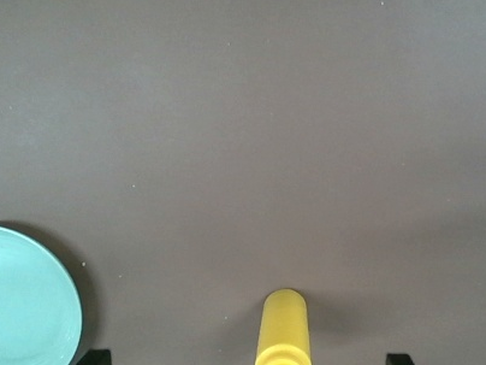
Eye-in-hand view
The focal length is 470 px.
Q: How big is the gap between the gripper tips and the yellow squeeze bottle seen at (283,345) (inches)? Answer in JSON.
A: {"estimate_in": 9}
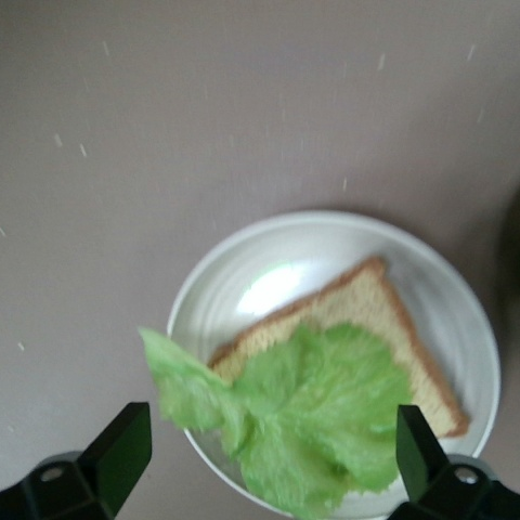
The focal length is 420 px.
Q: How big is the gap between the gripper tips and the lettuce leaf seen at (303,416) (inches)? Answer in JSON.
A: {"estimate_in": 4}
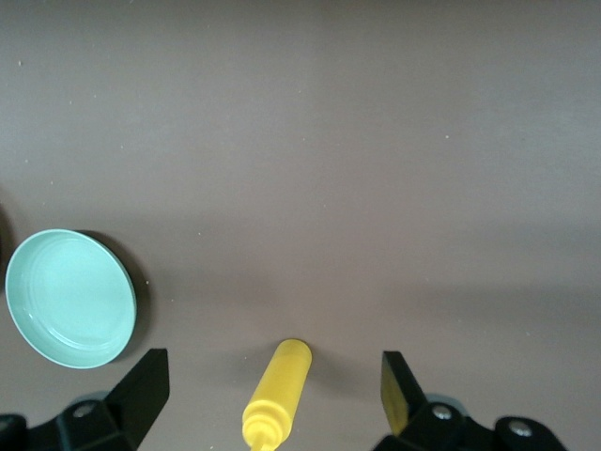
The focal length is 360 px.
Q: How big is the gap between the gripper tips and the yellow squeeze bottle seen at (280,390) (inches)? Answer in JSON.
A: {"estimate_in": 9}
